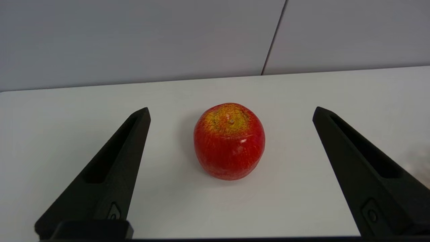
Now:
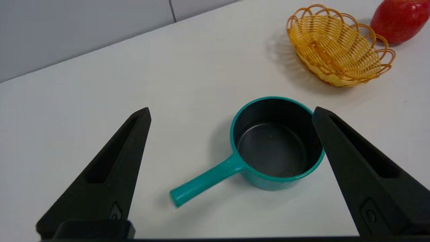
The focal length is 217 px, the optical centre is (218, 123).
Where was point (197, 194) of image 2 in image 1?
out of view
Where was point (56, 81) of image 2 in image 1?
[73, 118]
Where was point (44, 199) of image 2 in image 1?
out of view
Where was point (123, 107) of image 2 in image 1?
[160, 211]
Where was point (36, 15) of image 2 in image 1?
[71, 26]
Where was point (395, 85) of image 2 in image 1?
out of view
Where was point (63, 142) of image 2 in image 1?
out of view
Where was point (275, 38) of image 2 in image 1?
[407, 155]
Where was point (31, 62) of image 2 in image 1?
[47, 78]
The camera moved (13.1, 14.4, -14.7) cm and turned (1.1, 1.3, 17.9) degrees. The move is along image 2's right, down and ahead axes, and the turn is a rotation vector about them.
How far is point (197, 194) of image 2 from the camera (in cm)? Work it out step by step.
In image 1: out of view, so can't triangulate
Estimated depth ≈ 22.2 cm
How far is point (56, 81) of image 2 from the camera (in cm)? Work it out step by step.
In image 1: (73, 118)
Lens distortion: small
With the camera's turn undone = (73, 118) rotated by (-1.1, -1.3, -17.9) degrees = (72, 168)
Parallax in y = 168 - 81 = 87 px
Pixels from centre = 168 - 123 = 45 px
Depth = (focal length · move down - pixels from centre · move ahead) / parallax = (217 · 14.4 - 45 · (-14.7)) / 87 = (3124.8 - (-661.5)) / 87 = 3786.3 / 87 = 43.5 cm
